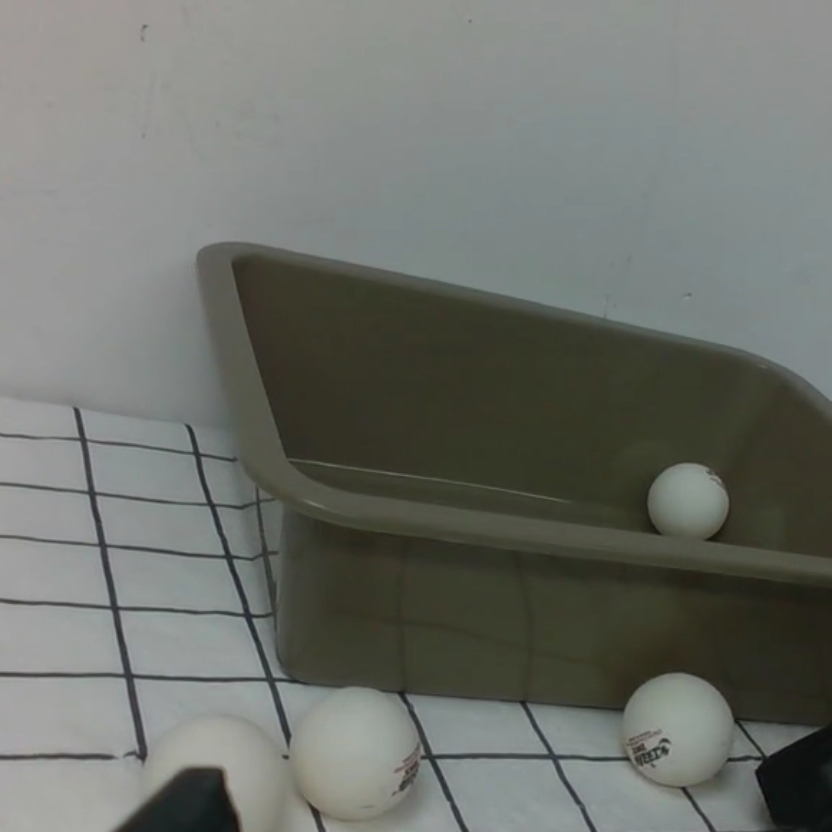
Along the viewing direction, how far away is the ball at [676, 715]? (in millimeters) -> 449 mm
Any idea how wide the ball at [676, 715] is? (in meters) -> 0.039 m
